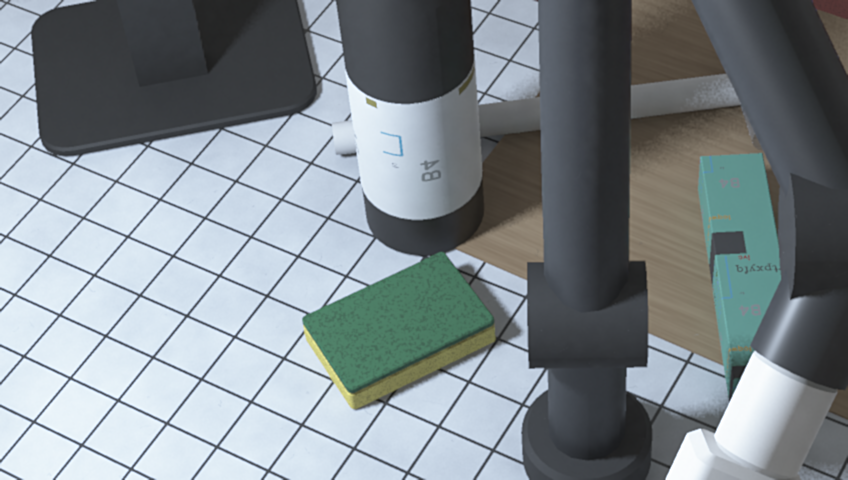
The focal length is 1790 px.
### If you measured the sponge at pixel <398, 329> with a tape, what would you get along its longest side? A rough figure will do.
0.1 meters

